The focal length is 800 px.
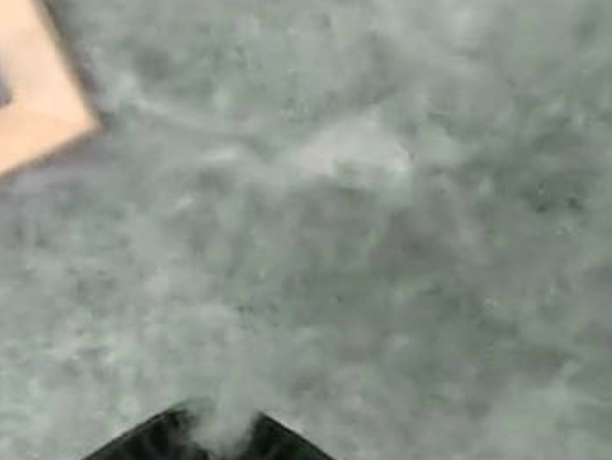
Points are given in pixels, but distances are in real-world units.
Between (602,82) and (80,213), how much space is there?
9.8cm

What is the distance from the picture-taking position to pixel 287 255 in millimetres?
150

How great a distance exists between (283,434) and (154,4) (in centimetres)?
7.8

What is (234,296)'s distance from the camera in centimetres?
15.0

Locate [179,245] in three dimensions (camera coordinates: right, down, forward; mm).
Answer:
(-24, 3, 148)

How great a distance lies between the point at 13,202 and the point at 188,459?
61 millimetres

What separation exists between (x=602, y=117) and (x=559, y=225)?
21 mm

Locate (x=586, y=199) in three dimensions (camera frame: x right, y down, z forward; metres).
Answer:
(0.052, -0.006, 0.152)

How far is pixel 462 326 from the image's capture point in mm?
153

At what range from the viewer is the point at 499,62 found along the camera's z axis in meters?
0.148

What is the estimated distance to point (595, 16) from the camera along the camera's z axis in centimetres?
14.9

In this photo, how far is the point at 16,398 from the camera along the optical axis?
0.149 metres

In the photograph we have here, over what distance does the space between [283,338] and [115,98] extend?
54 millimetres

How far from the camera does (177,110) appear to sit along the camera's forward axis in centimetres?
14.5

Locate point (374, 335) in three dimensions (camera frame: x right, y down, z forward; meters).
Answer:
(0.013, 0.020, 0.152)

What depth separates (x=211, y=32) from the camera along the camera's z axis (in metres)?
0.144

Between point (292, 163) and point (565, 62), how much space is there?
0.171 feet

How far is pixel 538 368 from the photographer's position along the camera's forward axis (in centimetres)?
15.5
